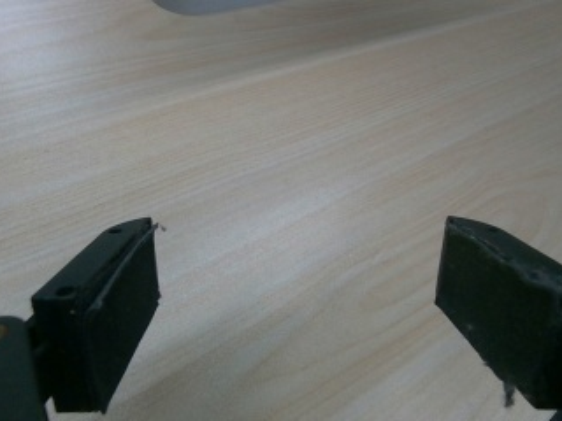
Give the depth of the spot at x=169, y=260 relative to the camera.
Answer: Estimated at 13.9 cm.
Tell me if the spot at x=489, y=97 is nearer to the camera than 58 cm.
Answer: Yes
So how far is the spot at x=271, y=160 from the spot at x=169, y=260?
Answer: That's roughly 6.7 cm.
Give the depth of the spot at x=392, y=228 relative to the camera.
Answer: Close to 17.0 cm.
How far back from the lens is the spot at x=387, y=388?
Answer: Estimated at 13.2 cm.
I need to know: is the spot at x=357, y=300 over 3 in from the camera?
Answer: Yes
